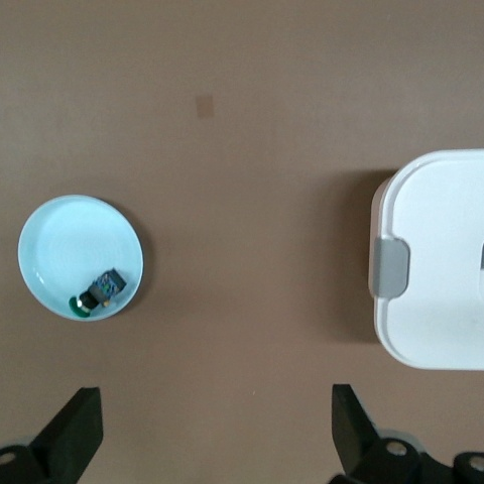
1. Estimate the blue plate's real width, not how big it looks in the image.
about 19 cm
